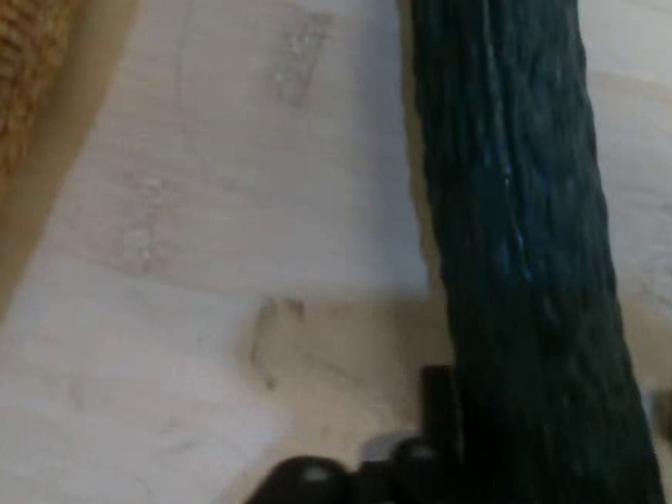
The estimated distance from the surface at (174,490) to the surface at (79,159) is 84 mm.
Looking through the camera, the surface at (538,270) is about 177 mm away.
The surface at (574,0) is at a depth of 198 mm.
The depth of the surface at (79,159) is 236 mm.
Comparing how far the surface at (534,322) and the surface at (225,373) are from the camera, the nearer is the surface at (534,322).
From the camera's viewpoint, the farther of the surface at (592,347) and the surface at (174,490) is the surface at (174,490).
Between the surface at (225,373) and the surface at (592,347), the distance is 90 mm.
